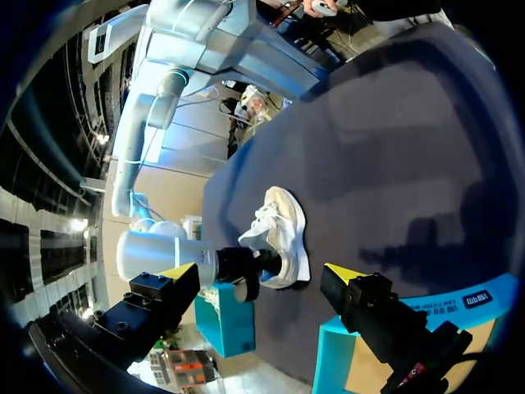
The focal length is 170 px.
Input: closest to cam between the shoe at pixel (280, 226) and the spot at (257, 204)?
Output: shoe at pixel (280, 226)
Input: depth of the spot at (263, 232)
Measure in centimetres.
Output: 39.7
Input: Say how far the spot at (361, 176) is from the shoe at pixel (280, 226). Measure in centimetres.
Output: 22.5
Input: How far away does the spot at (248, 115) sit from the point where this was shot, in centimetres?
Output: 243.5
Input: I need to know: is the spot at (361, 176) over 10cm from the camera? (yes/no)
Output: yes
